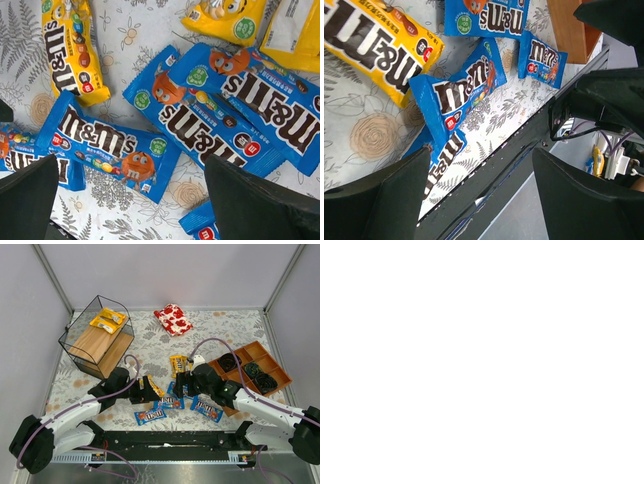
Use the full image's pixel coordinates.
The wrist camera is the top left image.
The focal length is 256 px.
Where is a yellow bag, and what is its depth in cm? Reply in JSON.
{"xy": [68, 43], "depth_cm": 24.3}
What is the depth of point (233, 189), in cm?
10.6
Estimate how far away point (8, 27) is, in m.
0.310
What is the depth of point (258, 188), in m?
0.090
